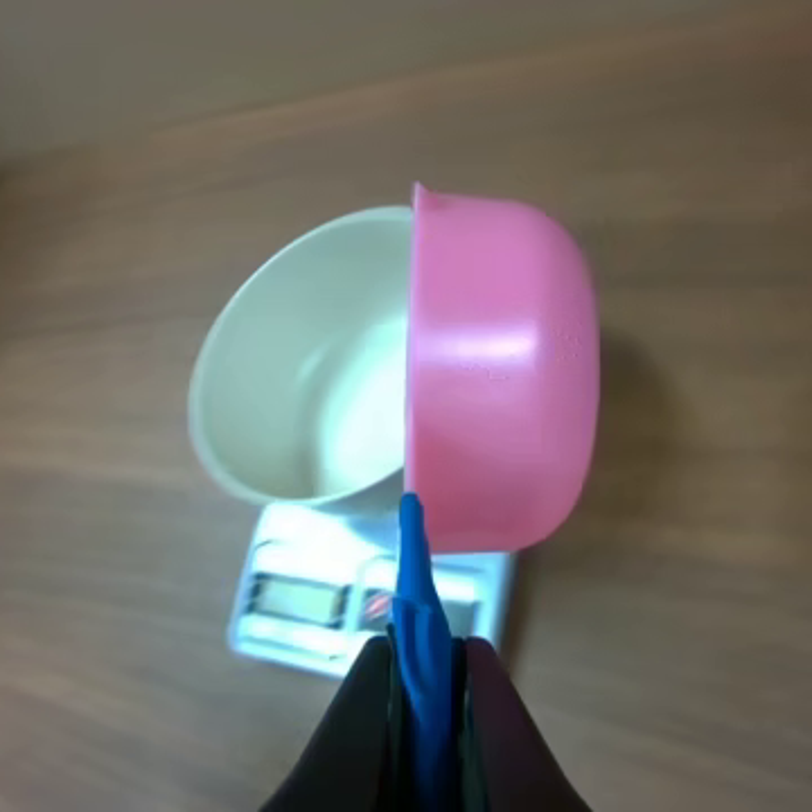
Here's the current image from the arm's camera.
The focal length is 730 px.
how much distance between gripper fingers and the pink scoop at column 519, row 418 It's 40 mm.
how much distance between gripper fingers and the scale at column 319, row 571 It's 313 mm.
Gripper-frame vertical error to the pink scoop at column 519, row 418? Move the gripper 23 mm up.
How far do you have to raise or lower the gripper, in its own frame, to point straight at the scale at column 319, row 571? The gripper should go 176 mm down.
